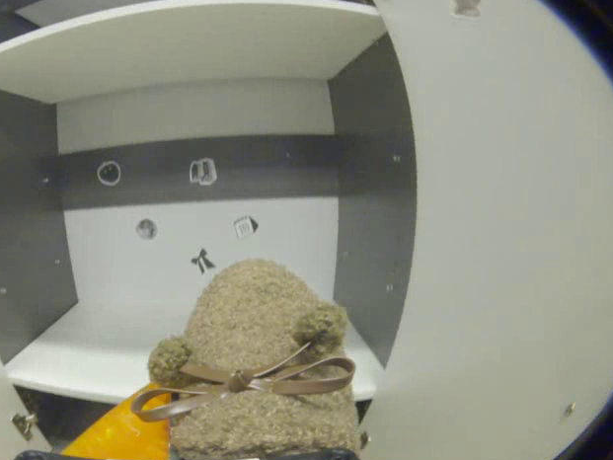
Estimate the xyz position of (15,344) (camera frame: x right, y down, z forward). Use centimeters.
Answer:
(-37.1, 17.7, 25.8)

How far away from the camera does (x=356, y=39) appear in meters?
0.31

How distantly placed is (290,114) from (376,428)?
52.9 cm

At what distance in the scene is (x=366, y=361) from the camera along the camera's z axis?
38.2 centimetres

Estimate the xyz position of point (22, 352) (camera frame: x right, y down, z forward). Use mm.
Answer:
(-373, 198, 269)

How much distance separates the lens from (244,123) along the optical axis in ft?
1.62

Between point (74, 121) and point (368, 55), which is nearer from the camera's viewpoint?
point (368, 55)

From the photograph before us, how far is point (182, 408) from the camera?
8.6cm

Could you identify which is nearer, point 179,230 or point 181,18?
point 181,18

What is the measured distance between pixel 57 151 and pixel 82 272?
0.27m

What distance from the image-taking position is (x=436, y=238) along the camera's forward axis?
0.847ft

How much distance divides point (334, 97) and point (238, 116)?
0.17 meters

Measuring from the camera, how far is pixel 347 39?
314 mm

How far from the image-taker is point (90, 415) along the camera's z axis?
35.8cm

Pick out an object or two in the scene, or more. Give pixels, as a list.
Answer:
- fuzzy brown bow-tied slipper (254, 353)

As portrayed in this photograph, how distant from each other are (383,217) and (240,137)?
0.898ft

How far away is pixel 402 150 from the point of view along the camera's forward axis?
325 mm

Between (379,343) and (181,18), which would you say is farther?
(379,343)
